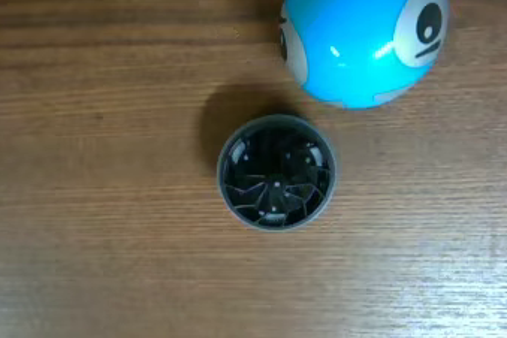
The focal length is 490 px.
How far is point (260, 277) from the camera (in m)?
0.26
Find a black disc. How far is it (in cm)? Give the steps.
Position in the image: (277, 160)
Edge pixels: (219, 172), (334, 172)
Span in the image = 334 - 219 = 115 px
Actual span ≈ 5.0 cm
Distance from the camera = focal length · actual span / span in the image = 490 · 5.0 / 115 = 21.3 cm
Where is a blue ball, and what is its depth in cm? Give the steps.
Position in the image: (364, 21)
Edge pixels: (280, 27), (446, 27)
Span in the image = 446 - 280 = 166 px
Actual span ≈ 5.7 cm
Distance from the camera = focal length · actual span / span in the image = 490 · 5.7 / 166 = 16.8 cm
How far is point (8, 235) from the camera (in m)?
0.27
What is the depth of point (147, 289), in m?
0.27
